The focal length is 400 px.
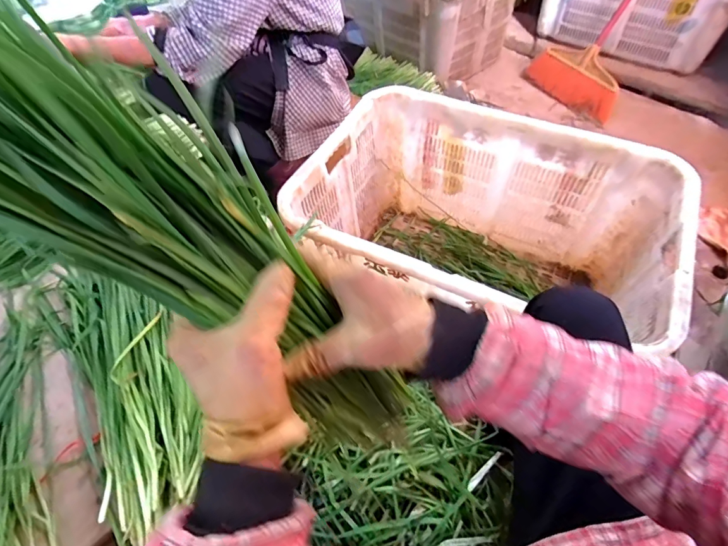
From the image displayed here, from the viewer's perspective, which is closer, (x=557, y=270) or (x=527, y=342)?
(x=527, y=342)

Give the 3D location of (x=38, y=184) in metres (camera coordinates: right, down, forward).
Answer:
(-0.157, -0.042, 0.194)

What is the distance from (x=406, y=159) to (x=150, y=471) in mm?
861

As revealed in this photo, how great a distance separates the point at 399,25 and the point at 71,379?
1405 mm

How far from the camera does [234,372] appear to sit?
0.234 m

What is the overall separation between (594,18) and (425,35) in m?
0.615

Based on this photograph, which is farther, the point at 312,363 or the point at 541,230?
the point at 541,230

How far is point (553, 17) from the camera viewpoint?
4.950 ft

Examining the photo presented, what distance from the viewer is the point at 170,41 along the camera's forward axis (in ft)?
2.434

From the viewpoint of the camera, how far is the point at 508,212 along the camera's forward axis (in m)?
1.009

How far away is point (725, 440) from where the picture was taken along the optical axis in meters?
0.256

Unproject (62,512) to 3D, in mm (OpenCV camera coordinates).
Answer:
(-316, 251, 422)

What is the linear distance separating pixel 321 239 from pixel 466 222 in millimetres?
543

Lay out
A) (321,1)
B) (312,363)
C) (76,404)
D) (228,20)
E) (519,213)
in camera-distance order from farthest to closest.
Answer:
(519,213), (321,1), (228,20), (76,404), (312,363)

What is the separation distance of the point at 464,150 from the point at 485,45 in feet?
2.466

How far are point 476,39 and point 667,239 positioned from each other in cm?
102.4

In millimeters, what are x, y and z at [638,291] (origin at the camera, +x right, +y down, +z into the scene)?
(495, 34, 726)

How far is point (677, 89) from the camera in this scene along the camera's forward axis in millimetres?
1354

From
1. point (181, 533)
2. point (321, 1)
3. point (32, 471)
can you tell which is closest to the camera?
point (181, 533)

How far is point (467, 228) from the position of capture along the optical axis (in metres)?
1.091

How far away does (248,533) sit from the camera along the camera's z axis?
0.218 metres

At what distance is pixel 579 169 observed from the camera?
836mm

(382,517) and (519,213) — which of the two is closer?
(382,517)
